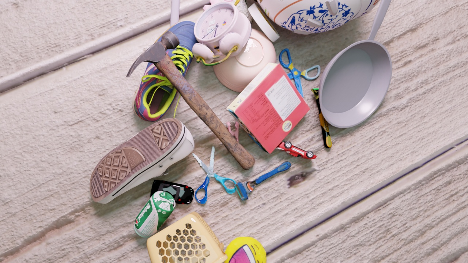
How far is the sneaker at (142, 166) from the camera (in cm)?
70.3
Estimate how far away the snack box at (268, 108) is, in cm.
73.3
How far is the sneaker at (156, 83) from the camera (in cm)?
71.2
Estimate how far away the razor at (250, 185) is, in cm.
76.0
